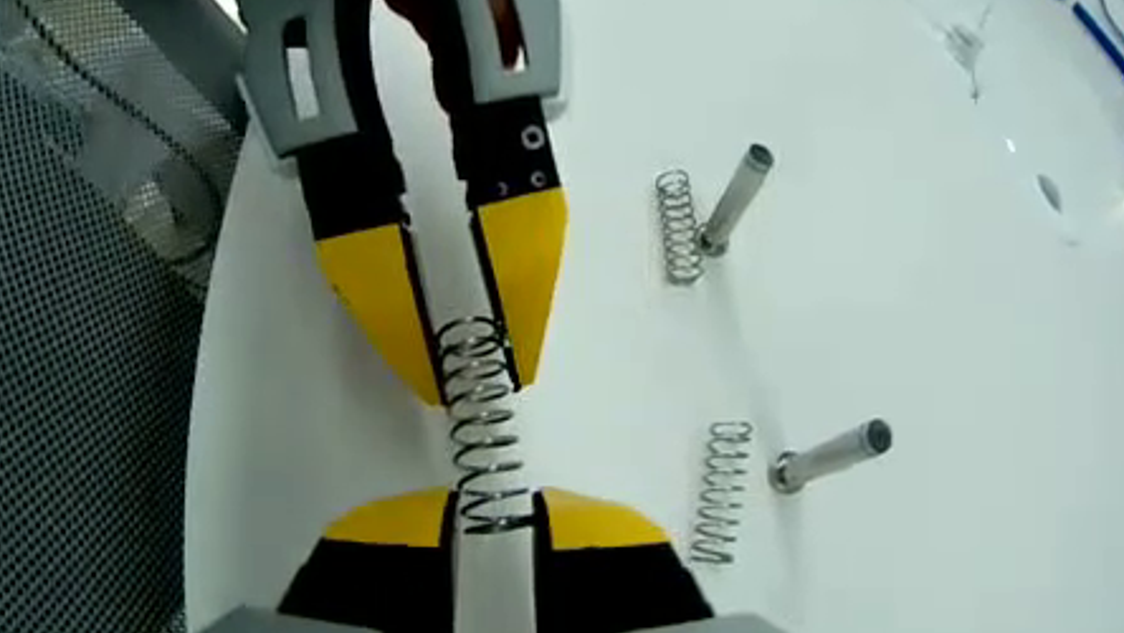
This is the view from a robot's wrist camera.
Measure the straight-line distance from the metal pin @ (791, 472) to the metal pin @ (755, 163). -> 11.3 cm.
